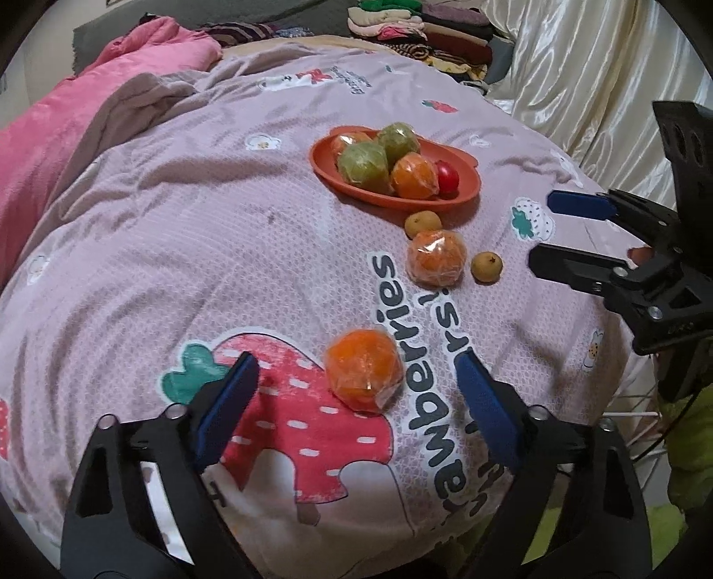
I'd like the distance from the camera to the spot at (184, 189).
19.6 cm.
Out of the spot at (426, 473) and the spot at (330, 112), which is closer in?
The spot at (426, 473).
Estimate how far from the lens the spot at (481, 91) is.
121.0 cm.
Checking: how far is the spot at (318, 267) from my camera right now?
16.6 cm.
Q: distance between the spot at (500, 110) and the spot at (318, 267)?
61.5 cm.
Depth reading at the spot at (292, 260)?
16.5 cm.
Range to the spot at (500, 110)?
47.6 cm.
